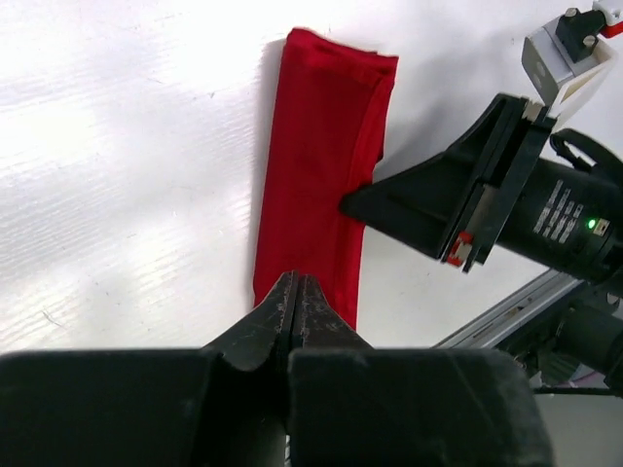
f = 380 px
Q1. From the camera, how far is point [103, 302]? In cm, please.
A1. Point [103, 302] sits about 22.6 cm away.

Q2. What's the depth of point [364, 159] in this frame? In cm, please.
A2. Close to 24.9 cm.

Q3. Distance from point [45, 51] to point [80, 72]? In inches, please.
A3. Roughly 0.6 in.

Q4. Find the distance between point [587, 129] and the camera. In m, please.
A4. Roughly 0.379 m from the viewpoint.

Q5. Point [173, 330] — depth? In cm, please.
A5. It's roughly 24.9 cm from the lens.

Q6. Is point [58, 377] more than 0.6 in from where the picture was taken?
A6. Yes.

